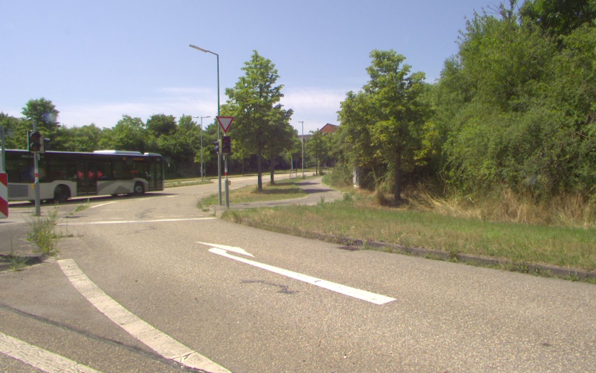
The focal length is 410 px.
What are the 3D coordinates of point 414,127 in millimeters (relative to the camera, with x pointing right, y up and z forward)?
(4740, 2319, 16602)

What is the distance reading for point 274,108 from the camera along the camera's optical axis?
29.0 m

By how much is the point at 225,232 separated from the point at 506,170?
30.8ft

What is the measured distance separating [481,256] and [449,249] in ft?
2.10

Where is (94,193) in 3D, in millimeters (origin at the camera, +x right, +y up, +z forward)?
(-12629, -391, 25760)

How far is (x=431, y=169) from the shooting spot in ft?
57.0

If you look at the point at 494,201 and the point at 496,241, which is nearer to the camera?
the point at 496,241

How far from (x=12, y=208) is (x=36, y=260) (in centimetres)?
102

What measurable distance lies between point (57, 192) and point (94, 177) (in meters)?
2.87

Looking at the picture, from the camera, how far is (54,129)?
176ft

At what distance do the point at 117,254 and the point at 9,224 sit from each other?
6582 mm

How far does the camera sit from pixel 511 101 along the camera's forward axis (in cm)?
1592

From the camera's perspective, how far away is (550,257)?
21.7 feet

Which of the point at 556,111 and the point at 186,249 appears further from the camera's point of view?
the point at 556,111

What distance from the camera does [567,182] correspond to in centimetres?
1256

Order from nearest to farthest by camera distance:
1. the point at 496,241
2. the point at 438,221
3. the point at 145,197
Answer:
the point at 496,241
the point at 438,221
the point at 145,197

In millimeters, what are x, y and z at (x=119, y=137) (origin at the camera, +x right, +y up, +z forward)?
(-27863, 7270, 64533)

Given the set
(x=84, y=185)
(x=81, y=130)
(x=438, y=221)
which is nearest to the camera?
(x=438, y=221)

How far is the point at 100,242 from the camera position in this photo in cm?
945

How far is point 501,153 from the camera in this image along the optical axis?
48.4 ft

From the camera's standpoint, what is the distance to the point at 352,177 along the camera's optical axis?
28573 mm

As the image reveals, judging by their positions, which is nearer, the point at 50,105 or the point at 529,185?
the point at 529,185

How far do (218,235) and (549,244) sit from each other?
7.32 meters
